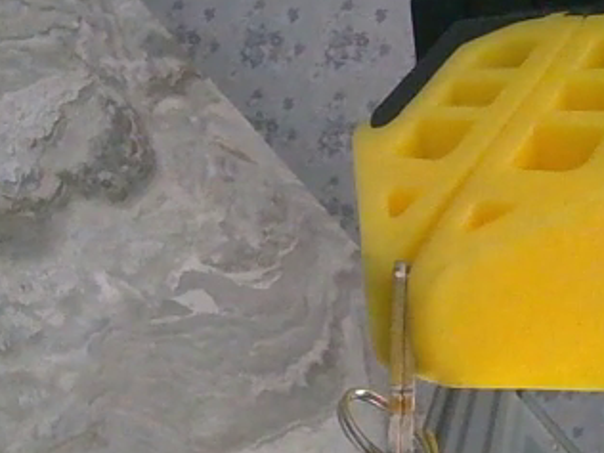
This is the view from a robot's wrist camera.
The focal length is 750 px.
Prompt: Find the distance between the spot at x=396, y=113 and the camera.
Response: about 99 millimeters

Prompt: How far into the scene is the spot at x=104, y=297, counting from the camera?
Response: about 455 millimeters

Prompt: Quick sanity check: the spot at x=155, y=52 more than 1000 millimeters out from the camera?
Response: no

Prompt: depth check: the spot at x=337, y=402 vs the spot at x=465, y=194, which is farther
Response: the spot at x=337, y=402

